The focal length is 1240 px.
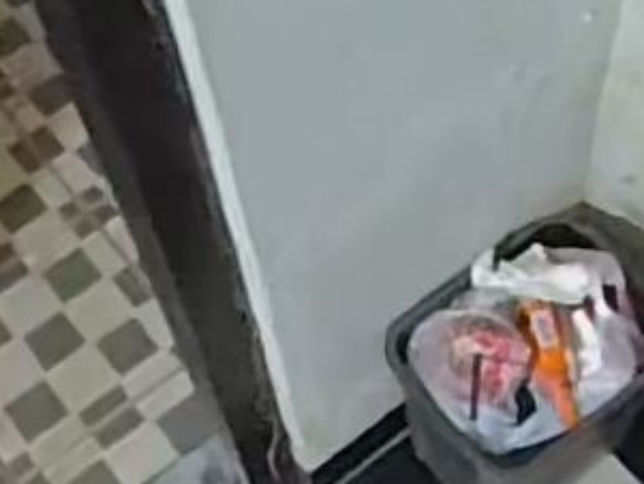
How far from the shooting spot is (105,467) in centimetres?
137.9

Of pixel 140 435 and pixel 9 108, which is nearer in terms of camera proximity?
pixel 140 435

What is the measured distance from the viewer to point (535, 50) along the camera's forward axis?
3.083ft

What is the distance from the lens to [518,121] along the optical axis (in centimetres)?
98.9

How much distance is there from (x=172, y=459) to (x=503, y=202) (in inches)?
20.04

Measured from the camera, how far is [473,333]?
1065 mm

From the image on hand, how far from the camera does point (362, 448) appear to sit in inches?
51.79

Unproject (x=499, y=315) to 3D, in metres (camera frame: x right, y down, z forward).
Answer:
(0.155, 0.064, 1.076)

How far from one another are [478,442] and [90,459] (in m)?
0.500

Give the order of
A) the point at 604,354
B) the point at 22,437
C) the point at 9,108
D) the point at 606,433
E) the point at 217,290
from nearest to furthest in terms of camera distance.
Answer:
1. the point at 217,290
2. the point at 604,354
3. the point at 606,433
4. the point at 22,437
5. the point at 9,108

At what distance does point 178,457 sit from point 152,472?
3.1 centimetres

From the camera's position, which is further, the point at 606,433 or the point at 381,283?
the point at 606,433

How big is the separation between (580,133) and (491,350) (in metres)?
0.213

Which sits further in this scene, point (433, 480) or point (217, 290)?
point (433, 480)

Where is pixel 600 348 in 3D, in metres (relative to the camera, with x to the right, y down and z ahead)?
(0.242, 0.092, 1.068)

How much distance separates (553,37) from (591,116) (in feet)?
0.524

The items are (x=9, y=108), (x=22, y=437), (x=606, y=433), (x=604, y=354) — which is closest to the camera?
(x=604, y=354)

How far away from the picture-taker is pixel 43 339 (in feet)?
4.823

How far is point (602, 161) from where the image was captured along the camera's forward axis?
1.107 m

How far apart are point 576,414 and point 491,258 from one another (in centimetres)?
15.8

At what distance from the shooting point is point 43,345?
4.805 ft

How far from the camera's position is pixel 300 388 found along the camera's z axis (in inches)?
42.25

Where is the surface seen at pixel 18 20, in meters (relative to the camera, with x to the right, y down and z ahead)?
(-0.409, -0.299, 1.720)
